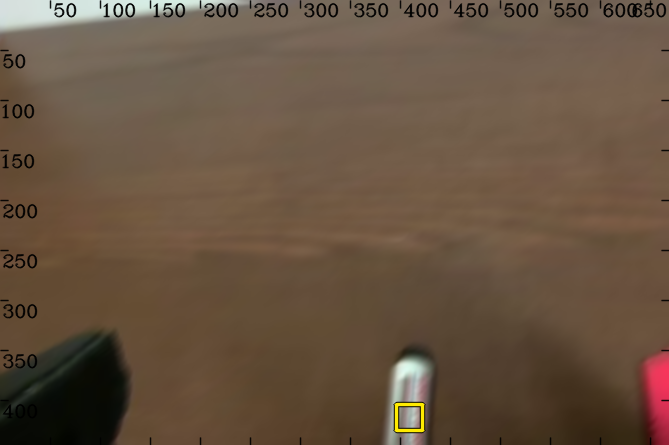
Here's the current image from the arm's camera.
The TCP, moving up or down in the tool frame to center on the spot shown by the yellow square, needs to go 128 mm down.
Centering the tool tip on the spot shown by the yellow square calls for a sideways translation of 1 mm to the right.
